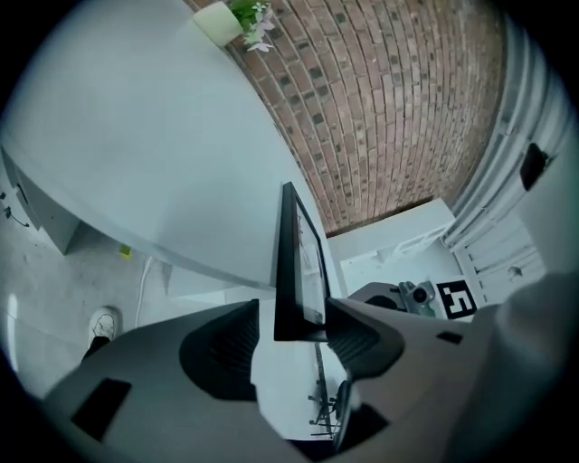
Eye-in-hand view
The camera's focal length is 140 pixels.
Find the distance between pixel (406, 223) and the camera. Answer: 93.6 centimetres.
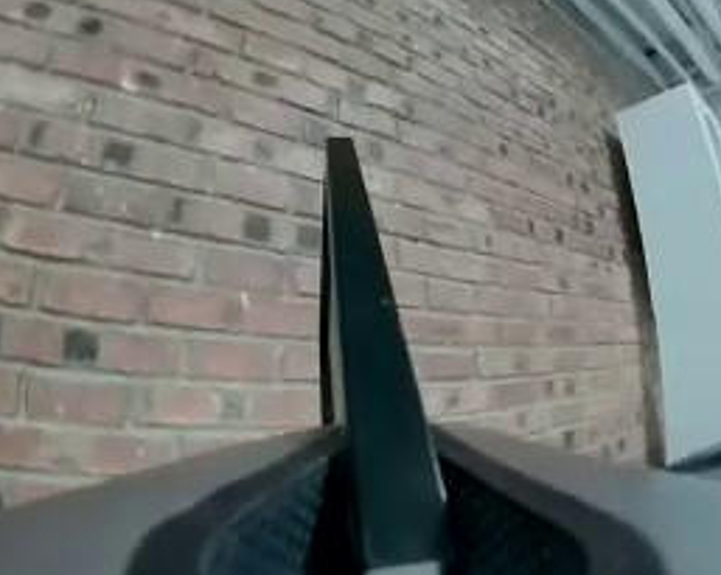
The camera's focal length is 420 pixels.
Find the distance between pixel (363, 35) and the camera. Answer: 71.1 centimetres.
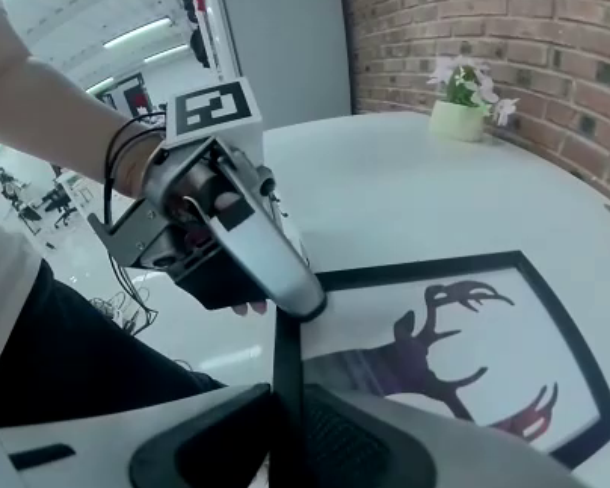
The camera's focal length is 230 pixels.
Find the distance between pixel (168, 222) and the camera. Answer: 14.3 centimetres.
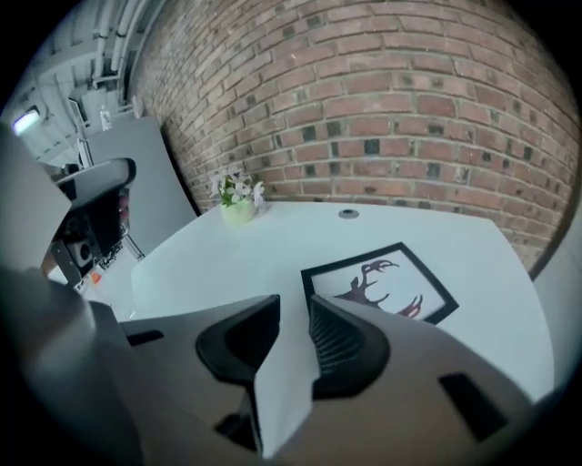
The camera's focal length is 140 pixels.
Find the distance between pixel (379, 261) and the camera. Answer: 22.3 centimetres.
